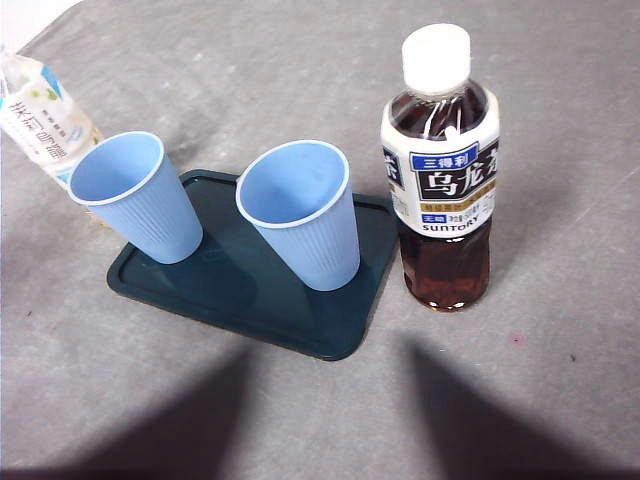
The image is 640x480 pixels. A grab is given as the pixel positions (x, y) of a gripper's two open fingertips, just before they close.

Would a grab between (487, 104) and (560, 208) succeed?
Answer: No

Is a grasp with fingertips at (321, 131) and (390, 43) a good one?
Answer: No

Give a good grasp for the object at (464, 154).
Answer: [[369, 98], [505, 73]]

